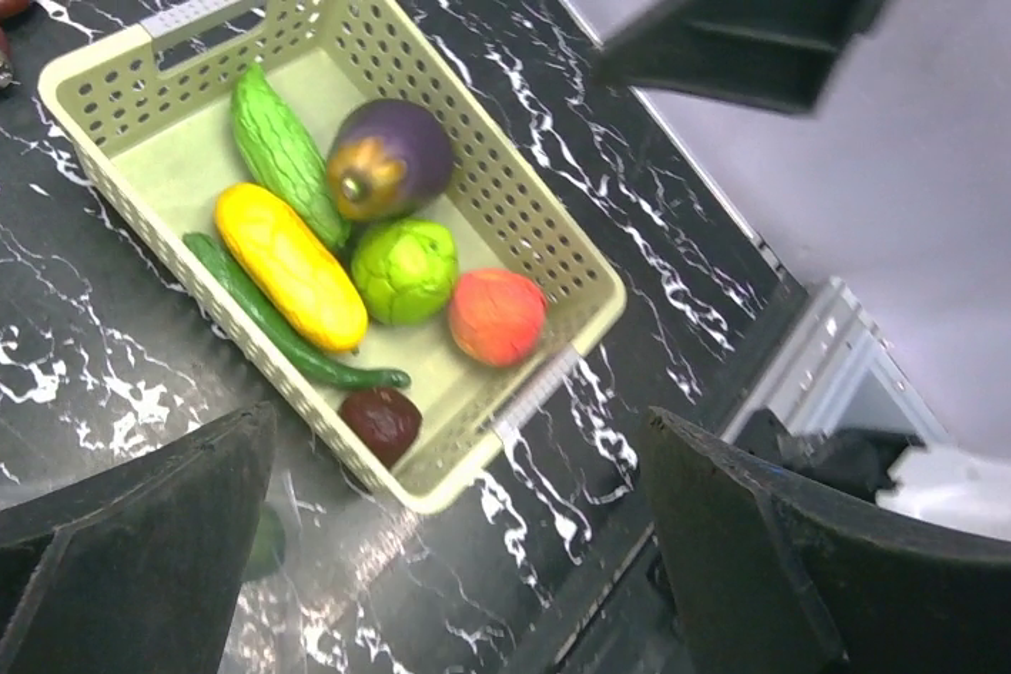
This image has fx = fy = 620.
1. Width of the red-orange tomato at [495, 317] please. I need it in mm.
63 mm
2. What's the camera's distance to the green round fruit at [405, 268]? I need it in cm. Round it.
37 cm
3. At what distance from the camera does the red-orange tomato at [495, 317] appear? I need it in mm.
394 mm
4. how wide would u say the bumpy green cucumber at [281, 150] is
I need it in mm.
42 mm
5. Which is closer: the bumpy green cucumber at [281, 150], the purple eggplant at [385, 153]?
the purple eggplant
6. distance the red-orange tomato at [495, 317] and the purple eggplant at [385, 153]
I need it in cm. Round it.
12 cm
